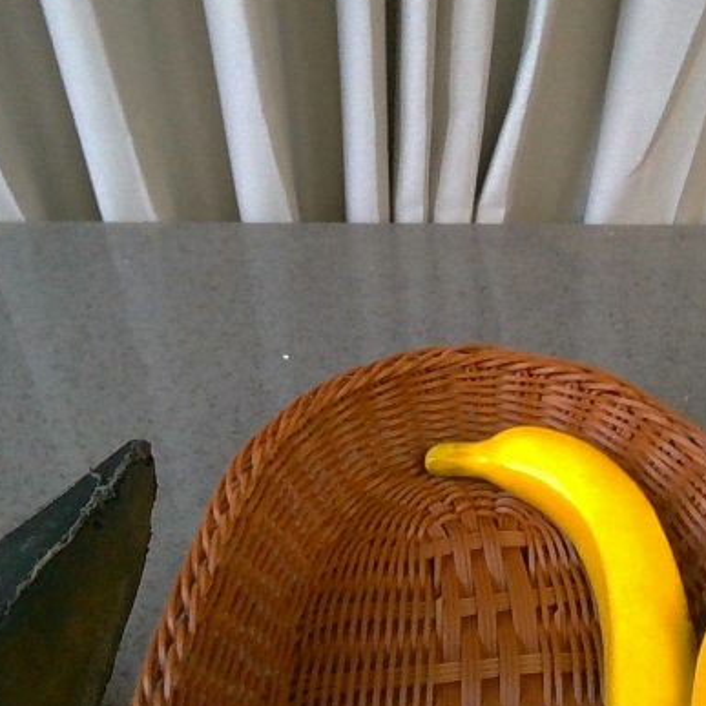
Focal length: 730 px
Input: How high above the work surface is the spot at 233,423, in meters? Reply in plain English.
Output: Its height is 0.000 m.
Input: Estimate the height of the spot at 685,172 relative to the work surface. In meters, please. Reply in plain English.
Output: Its height is 0.061 m.
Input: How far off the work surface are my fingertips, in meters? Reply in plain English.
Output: I'd estimate 0.233 m.
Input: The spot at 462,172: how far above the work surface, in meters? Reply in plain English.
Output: Its height is 0.056 m.
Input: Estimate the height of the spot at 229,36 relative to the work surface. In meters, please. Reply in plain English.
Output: Its height is 0.174 m.
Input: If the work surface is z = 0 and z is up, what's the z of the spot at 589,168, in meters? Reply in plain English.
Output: It's 0.053 m up.
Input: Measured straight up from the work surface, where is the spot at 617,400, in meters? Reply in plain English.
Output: It's 0.064 m up.
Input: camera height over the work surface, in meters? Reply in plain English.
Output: The camera is at 0.307 m.
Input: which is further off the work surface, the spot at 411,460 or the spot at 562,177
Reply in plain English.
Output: The spot at 562,177 is higher.
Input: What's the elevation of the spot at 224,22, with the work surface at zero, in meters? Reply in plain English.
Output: Its height is 0.185 m.
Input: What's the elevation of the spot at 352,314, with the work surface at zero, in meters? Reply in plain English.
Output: It's 0.000 m up.
